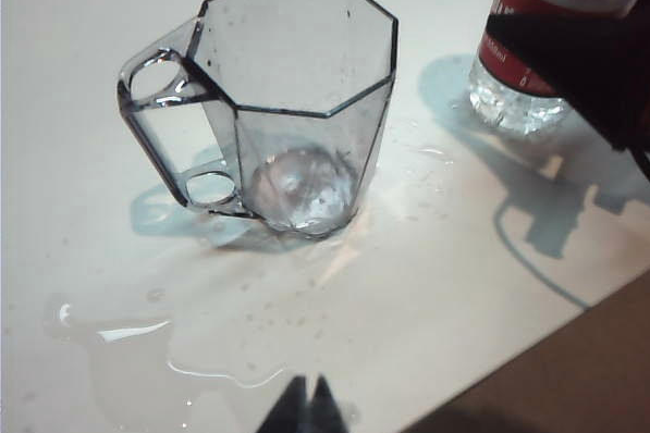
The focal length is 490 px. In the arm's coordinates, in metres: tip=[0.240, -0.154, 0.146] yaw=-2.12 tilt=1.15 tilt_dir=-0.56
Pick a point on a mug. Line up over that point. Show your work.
Mug: at (285, 111)
Spot straight below the gripper: below the picture
Offset right in the picture ≈ -0.016 m
Offset up in the picture ≈ 0.097 m
Picture right, in the arm's axes = (cos(yaw), sin(yaw)) = (cos(-2.12), sin(-2.12)) = (-0.522, -0.853)
Picture up, in the arm's axes = (-sin(yaw), cos(yaw)) = (0.853, -0.522)
Move = offset right × picture right + offset up × picture up = -0.016 × (-0.522, -0.853) + 0.097 × (0.853, -0.522) = (0.091, -0.037) m
Target = tip + move = (0.240, -0.154) + (0.091, -0.037) = (0.331, -0.191) m
Distance to move = √(0.091² + (-0.037)²) = 0.098 m
Lined up already (within 0.02 m)? 0.098 ≥ 0.02, so no
